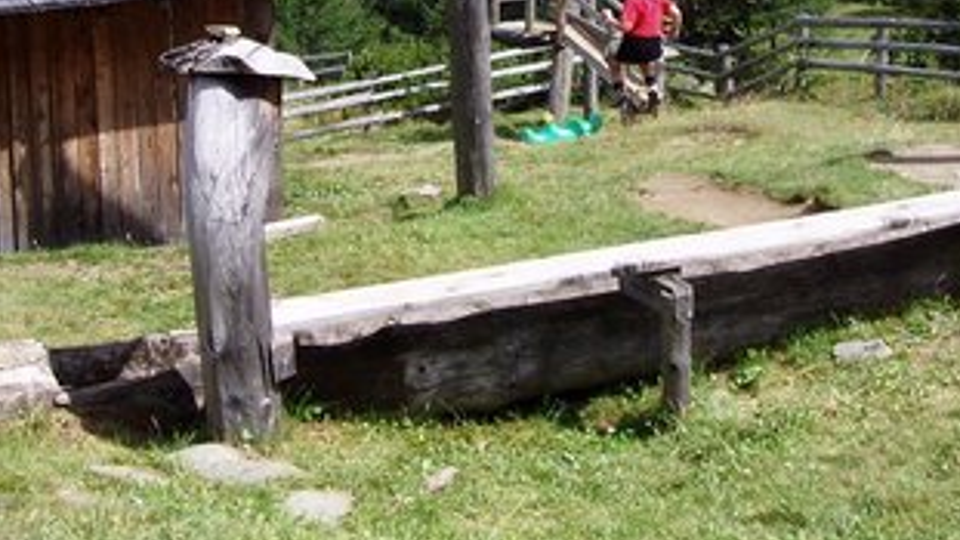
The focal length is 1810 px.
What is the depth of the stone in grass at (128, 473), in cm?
815.6
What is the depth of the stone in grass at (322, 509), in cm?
807.8
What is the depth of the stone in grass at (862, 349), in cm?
1016.4
